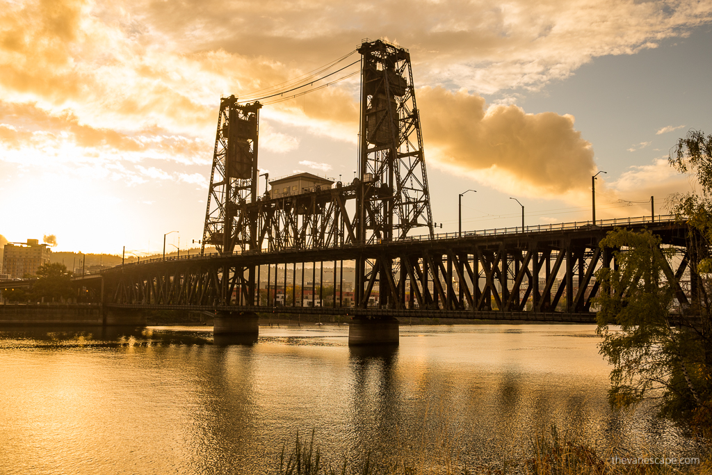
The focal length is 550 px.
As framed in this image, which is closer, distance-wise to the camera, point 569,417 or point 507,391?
point 569,417

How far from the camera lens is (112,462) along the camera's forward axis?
24188 millimetres

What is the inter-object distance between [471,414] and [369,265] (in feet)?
147

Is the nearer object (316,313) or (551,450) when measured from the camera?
(551,450)

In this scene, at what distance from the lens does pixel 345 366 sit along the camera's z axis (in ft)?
188

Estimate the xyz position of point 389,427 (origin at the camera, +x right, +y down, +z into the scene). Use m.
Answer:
(1.89, 10.66, 30.73)

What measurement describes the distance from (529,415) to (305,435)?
14.0 m

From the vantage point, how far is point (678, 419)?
93.6 ft

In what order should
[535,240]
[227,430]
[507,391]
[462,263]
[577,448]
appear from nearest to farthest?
[577,448], [227,430], [507,391], [535,240], [462,263]

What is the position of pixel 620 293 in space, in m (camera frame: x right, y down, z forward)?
(14.11, 3.00, 29.19)

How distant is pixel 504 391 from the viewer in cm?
4184

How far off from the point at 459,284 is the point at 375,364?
493 inches

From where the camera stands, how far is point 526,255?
5144cm

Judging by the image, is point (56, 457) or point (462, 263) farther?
point (462, 263)

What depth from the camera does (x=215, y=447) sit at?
26.8 m

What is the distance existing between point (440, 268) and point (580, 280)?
59.1 ft

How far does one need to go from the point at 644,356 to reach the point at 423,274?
3623cm

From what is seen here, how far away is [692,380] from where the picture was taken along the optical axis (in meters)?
26.8

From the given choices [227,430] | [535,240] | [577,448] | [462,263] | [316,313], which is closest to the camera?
[577,448]

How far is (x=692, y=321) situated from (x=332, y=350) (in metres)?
53.5

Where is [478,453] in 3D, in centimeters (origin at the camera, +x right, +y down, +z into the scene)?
(569, 1008, 2550)

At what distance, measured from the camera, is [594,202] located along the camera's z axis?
54750 mm

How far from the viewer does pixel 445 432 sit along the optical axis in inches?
1163
